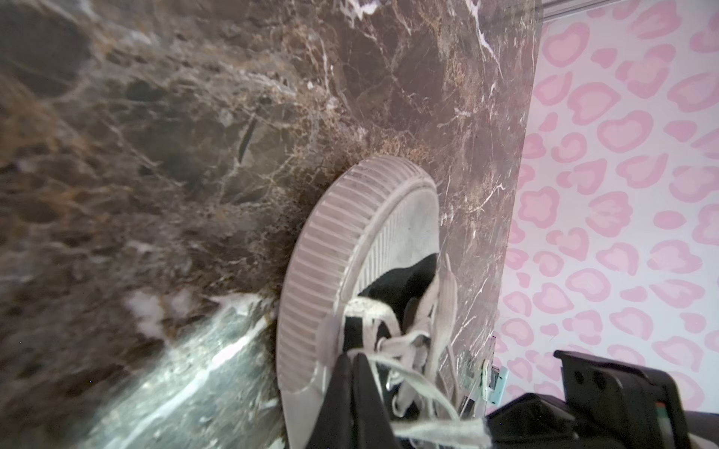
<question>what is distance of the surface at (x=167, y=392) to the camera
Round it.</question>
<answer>3 in</answer>
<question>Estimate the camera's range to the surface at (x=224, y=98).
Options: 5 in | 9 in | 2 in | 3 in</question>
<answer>3 in</answer>
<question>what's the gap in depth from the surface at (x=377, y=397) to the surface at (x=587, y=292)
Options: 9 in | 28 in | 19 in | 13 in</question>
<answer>19 in</answer>
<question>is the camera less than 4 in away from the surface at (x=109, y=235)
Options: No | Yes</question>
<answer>Yes</answer>
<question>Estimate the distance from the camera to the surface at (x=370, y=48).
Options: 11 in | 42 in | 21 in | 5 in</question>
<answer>5 in</answer>
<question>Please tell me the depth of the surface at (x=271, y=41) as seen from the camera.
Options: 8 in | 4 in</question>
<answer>4 in</answer>
